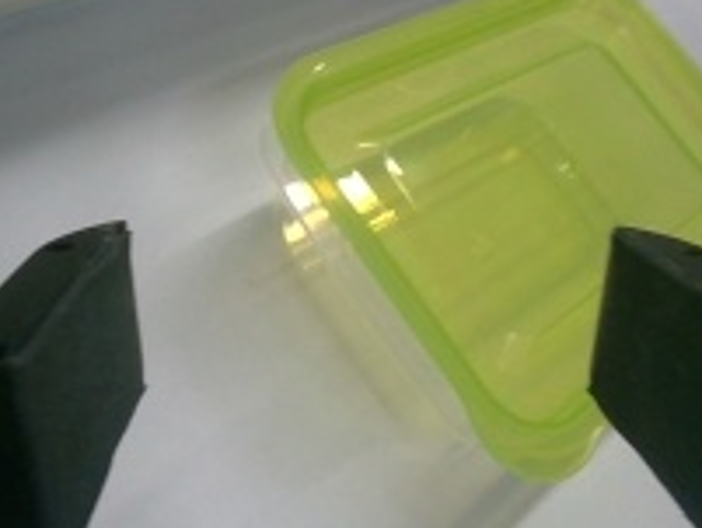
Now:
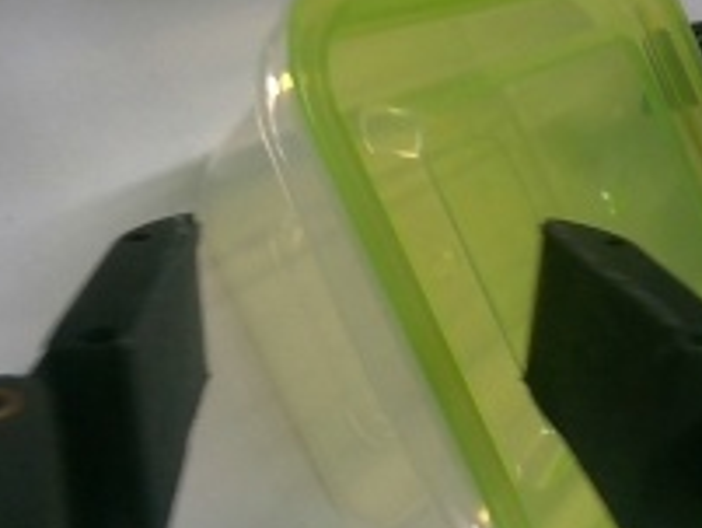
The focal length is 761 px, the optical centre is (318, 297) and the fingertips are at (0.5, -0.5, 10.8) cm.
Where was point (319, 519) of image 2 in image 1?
[387, 430]
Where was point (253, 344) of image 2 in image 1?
[322, 317]
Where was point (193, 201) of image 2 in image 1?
[267, 231]
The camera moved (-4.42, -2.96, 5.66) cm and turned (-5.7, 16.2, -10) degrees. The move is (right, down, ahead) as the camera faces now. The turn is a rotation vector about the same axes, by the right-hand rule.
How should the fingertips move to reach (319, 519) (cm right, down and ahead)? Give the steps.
Match in image 1: (387, 430)
Lens distortion: small
Without the rotation = (387, 430) rotated by (5.7, -16.2, 10) degrees = (153, 346)
Parallax in y = 346 - 519 = -173 px
Pixels from centre = 346 - 297 = 49 px
Depth = (focal length · move down - pixels from centre · move ahead) / parallax = (761 · (-2.96) - 49 · 5.66) / (-173) = (-2252.56 - 277.34) / (-173) = -2529.9 / (-173) = 14.6 cm
Right of the camera = (x - centre x) · depth / focal length = (319 - 318) · 14.6 / 761 = 0.0 cm
Down from the camera = (y - centre y) · depth / focal length = (519 - 297) · 14.6 / 761 = 4.3 cm
From the fingertips = (right, down, depth) - fingertips = (0.0, 4.3, 14.6) - (0.5, -0.5, 10.8) = (-0.5, 4.8, 3.8) cm
If I closed now, would that point be between the fingertips? no
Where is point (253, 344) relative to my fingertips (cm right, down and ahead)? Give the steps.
Match in image 1: (322, 317)
Lens distortion: small
Without the rotation = (322, 317) rotated by (5.7, -16.2, 10) degrees = (105, 221)
Parallax in x = 105 - 253 = -148 px
Pixels from centre = 105 - 318 = -213 px
Depth = (focal length · move right - pixels from centre · move ahead) / parallax = (761 · (-4.42) - (-213) · 5.66) / (-148) = (-3363.62 - (-1205.58)) / (-148) = -2158.04 / (-148) = 14.6 cm
Right of the camera = (x - centre x) · depth / focal length = (253 - 318) · 14.6 / 761 = -1.2 cm
Down from the camera = (y - centre y) · depth / focal length = (344 - 297) · 14.6 / 761 = 0.9 cm
From the fingertips = (right, down, depth) - fingertips = (-1.2, 0.9, 14.6) - (0.5, -0.5, 10.8) = (-1.7, 1.4, 3.8) cm
If I closed now, would that point be between the fingertips? no
